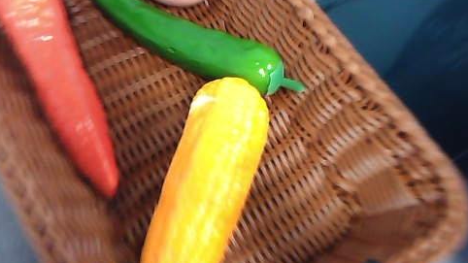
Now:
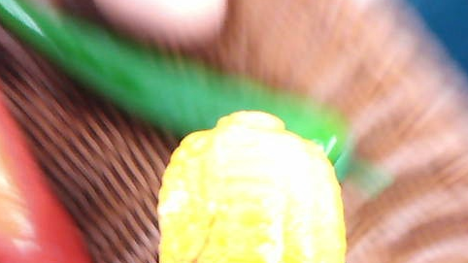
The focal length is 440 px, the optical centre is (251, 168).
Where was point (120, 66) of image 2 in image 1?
[146, 14]
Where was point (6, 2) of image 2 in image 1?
out of view
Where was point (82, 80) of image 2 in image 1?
[119, 23]
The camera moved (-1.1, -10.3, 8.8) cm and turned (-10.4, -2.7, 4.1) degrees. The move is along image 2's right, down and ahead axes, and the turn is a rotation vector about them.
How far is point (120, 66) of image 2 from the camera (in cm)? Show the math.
Same point in image 1: (146, 14)
Lens distortion: small
Without the rotation = (146, 14) rotated by (10.4, 2.7, -4.1) degrees = (145, -72)
Disparity in y = -72 - 66 = -138 px
Pixels from centre = -72 - 168 = -240 px
Depth = (focal length × move down - pixels from centre × move ahead) / disparity = (440 × (-10.3) - (-240) × 8.8) / (-138) = (-4532 - (-2112)) / (-138) = -2420 / (-138) = 17.5 cm
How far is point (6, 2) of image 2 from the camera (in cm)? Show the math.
Same point in image 1: out of view, so can't triangulate
Estimated depth ≈ 16.2 cm
